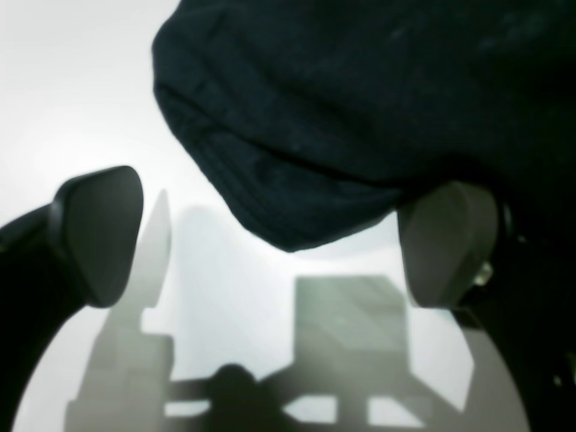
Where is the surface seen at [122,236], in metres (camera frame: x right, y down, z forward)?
(-0.041, 0.005, 0.080)

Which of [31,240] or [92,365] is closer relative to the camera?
[31,240]

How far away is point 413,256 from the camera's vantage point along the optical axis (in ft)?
0.27

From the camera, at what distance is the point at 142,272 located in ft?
0.38

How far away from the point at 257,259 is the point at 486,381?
81mm

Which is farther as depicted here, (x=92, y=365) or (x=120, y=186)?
(x=92, y=365)

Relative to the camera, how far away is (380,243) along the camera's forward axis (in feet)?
0.36

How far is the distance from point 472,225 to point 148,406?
0.11 meters

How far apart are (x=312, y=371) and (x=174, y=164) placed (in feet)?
0.29

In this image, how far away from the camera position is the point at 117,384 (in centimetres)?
11.0

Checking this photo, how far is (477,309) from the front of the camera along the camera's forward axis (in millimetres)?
72

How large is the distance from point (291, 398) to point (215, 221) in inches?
2.54

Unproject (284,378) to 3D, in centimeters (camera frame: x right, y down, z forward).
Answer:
(-0.1, 5.3, 10.6)

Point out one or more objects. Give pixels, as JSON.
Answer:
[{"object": "T-shirt", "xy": [310, 137]}]

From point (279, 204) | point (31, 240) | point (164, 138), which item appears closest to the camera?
point (31, 240)

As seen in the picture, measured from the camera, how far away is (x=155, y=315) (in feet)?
0.37

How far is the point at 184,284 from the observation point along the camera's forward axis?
0.11 metres

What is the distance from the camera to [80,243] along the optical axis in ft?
0.21
